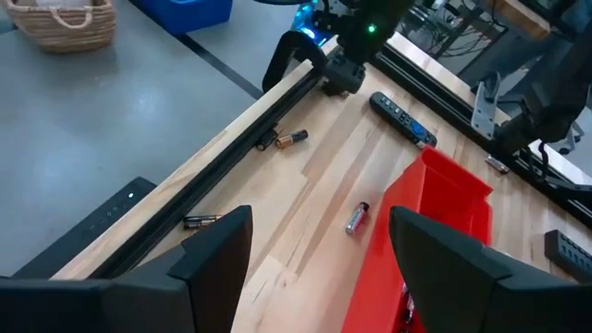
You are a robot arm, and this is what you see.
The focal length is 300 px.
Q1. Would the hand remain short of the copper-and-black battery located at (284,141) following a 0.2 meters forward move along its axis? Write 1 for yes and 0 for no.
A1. 1

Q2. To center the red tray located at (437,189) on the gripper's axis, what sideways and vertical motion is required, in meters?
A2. Right: 0.175 meters, down: 0.106 meters

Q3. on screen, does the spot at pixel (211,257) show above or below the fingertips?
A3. Below

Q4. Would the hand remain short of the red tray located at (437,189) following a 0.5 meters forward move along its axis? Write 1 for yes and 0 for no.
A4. 0

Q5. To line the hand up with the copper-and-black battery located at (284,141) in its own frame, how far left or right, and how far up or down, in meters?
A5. Left: 0.030 meters, down: 0.050 meters

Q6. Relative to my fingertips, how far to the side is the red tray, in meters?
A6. Right: 0.175 meters

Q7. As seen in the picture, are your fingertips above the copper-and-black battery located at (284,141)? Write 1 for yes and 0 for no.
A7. 0

